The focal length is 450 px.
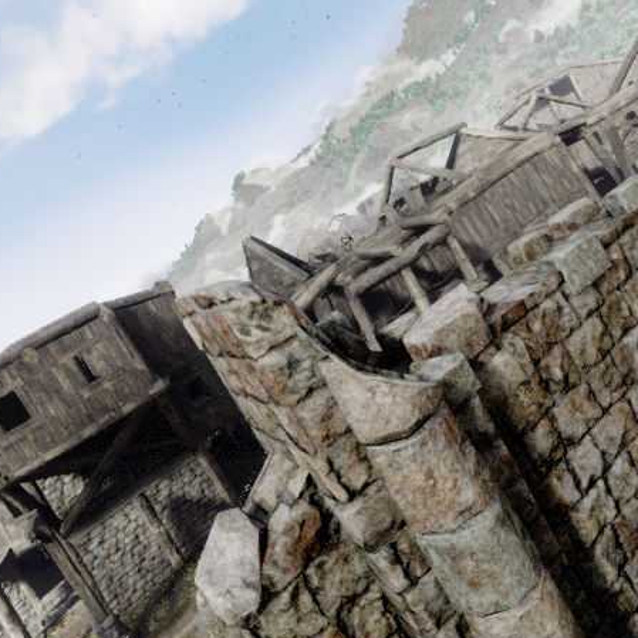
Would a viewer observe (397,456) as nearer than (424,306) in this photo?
Yes

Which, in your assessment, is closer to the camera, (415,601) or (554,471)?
(415,601)

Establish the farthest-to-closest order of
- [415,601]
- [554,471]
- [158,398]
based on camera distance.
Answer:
[158,398] > [554,471] > [415,601]

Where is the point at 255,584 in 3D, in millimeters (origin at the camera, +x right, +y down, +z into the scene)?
(-401, 1634, 2796)

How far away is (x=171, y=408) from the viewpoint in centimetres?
1408

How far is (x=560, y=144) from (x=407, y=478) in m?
23.6

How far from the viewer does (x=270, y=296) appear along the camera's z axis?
9.05 ft

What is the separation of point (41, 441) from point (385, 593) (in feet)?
40.2

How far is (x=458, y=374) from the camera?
10.7 feet

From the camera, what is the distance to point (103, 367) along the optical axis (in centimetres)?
2127

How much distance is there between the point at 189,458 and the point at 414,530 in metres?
14.1

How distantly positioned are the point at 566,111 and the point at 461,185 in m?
37.2

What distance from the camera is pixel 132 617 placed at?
13.9m

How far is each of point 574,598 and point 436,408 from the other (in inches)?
85.2

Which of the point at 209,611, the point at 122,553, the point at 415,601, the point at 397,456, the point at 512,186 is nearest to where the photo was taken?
the point at 397,456

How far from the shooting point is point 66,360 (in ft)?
41.1

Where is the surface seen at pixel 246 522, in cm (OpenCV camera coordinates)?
(-50, 137, 305)

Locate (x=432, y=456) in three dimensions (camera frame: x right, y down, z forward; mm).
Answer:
(672, 824, 2767)

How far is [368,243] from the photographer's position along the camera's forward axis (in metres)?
18.1

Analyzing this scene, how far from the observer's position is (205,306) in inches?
113

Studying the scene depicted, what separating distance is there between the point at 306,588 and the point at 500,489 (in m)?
1.44

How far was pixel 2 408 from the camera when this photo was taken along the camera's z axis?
15.7 m

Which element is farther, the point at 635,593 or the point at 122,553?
the point at 122,553
